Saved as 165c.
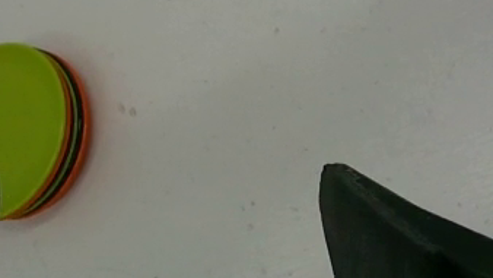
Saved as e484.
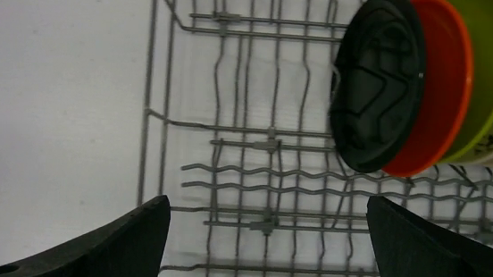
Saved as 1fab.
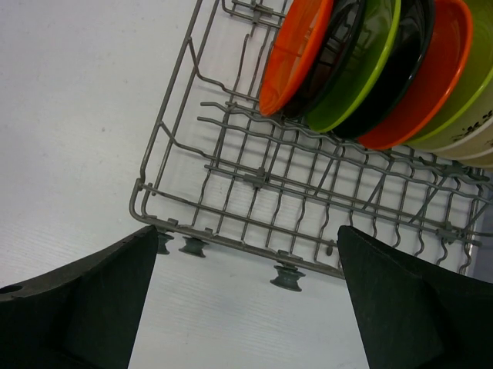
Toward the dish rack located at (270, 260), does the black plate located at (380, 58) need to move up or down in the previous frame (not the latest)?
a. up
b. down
b.
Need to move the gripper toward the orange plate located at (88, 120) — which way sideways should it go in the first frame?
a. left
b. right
a.
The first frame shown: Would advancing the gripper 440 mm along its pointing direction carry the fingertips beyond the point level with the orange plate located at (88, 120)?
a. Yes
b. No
a.
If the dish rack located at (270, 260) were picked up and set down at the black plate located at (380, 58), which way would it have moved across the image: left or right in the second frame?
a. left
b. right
b.
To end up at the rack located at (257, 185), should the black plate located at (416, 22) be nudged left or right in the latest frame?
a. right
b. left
b.
